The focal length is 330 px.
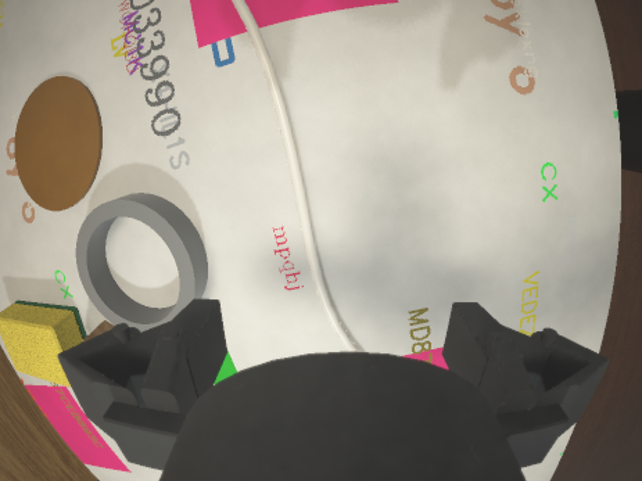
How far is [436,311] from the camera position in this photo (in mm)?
217

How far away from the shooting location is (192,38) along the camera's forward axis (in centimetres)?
16.9

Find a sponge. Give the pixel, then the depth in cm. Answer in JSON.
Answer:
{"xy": [39, 337], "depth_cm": 19.6}

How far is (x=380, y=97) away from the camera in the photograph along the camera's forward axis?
0.584ft

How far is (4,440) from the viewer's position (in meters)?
0.314

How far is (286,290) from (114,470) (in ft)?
1.267

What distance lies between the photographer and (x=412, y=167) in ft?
0.621

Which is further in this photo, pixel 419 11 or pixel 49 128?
pixel 49 128

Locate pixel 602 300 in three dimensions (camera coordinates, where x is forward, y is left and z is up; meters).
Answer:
(0.210, -0.244, -0.047)

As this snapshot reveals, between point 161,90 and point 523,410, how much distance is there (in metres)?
0.230

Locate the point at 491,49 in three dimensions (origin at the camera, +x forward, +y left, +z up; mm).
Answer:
(164, -105, 121)

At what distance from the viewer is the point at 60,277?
0.221m

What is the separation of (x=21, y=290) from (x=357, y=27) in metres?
0.361

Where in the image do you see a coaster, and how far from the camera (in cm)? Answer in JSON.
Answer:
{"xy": [58, 143], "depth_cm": 18.4}

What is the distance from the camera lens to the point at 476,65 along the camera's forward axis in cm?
16.8

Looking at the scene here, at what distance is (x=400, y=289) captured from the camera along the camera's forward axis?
0.212 metres
